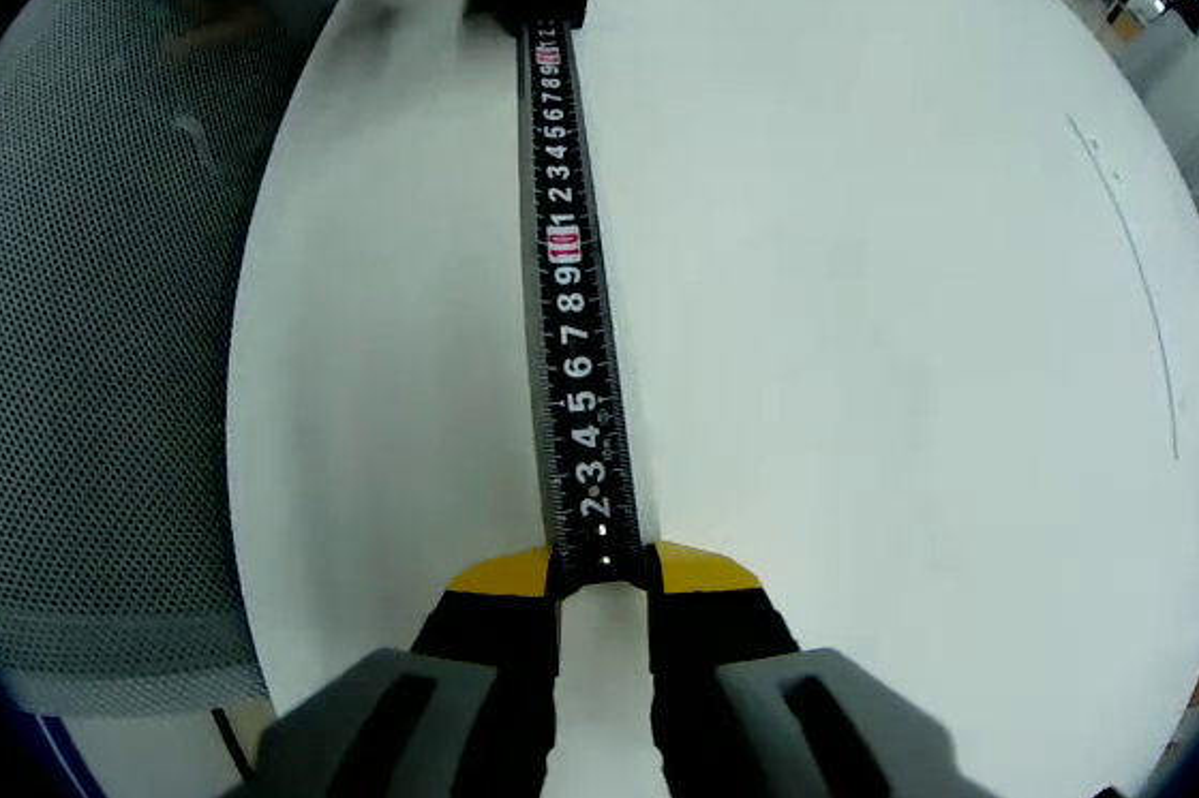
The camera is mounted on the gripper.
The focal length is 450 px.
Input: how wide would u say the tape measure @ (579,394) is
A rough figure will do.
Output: 2 cm
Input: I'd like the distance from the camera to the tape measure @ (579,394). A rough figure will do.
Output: 13 cm
